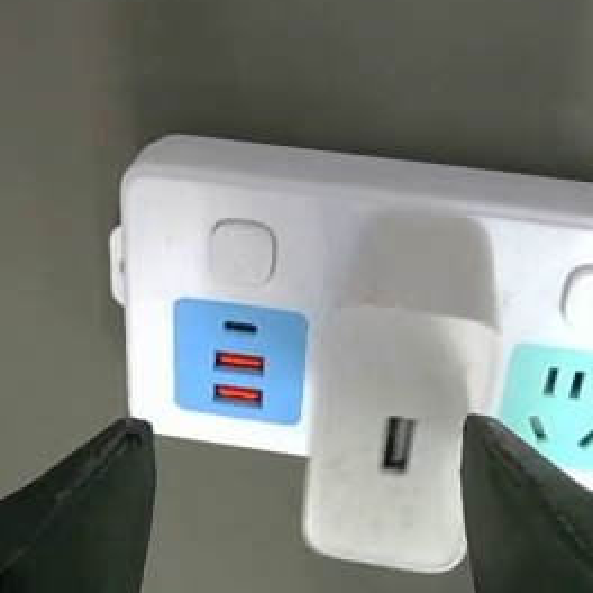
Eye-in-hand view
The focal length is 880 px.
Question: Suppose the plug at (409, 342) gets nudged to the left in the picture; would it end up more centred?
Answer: yes

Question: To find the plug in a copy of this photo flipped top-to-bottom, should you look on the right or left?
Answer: right

